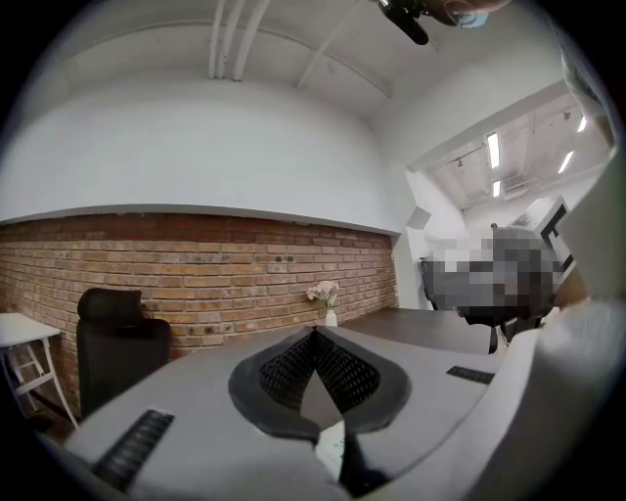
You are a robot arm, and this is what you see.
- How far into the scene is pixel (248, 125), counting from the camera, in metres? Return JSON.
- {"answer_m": 0.782}
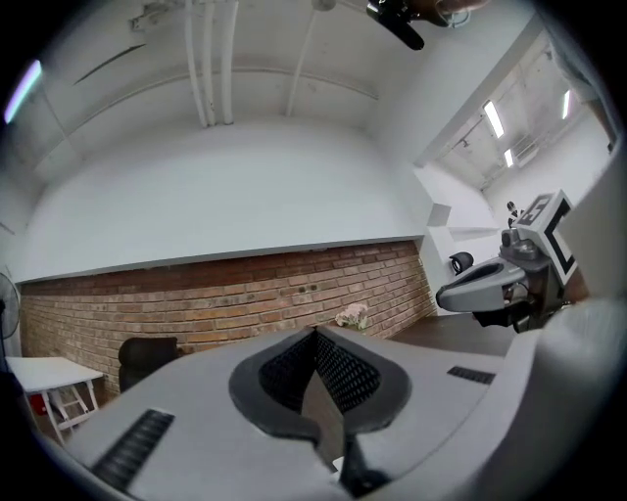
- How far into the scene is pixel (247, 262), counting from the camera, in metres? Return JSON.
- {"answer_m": 0.821}
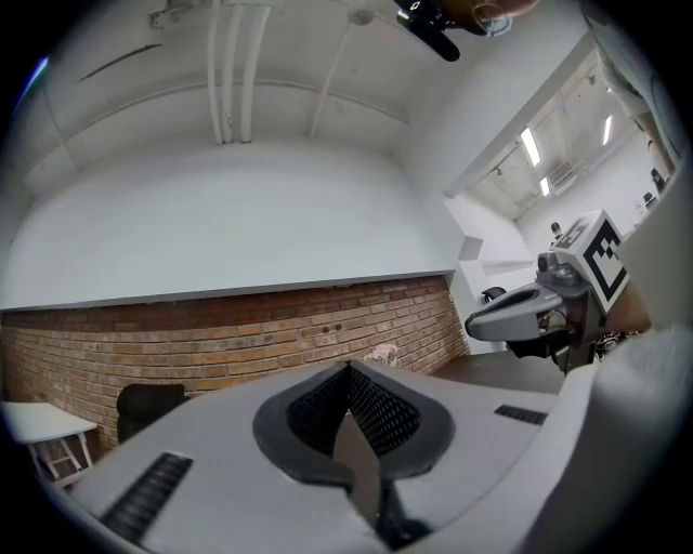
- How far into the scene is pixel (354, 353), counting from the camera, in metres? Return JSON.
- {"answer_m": 0.831}
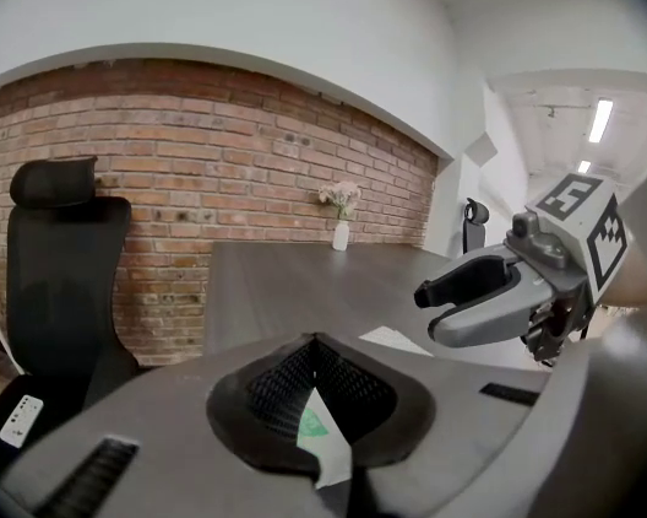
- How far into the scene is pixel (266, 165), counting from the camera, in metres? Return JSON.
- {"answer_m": 0.651}
